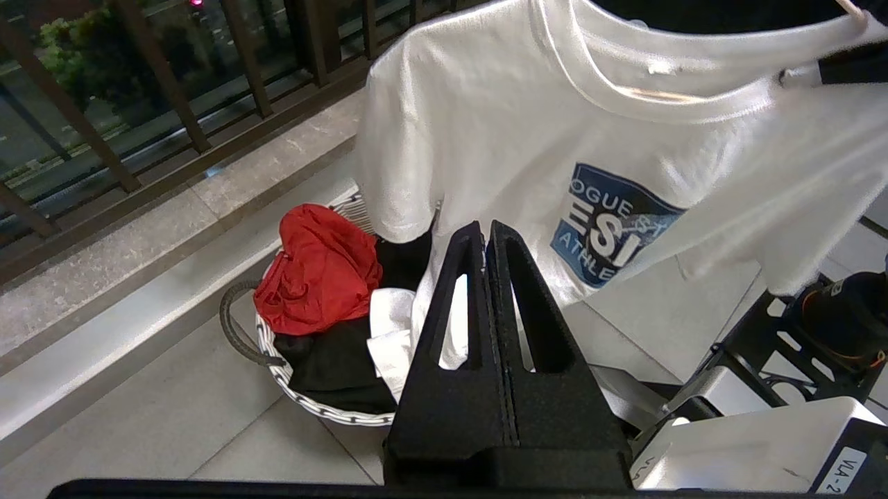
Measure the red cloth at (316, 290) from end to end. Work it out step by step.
True span ≈ 19.0 cm
Endpoints: (300, 335), (343, 217)
Apparent span = √((343 − 300)² + (335 − 217)²) = 126 px
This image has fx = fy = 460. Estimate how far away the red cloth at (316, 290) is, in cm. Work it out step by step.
Distance = focal length × true span / apparent span = 460 × 19.0 / 126 = 69.4 cm
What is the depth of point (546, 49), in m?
0.38
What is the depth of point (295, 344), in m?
0.68
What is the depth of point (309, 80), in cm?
98.9
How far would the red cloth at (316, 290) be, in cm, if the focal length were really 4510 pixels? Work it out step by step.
Distance = focal length × true span / apparent span = 4510 × 19.0 / 126 = 680.1 cm
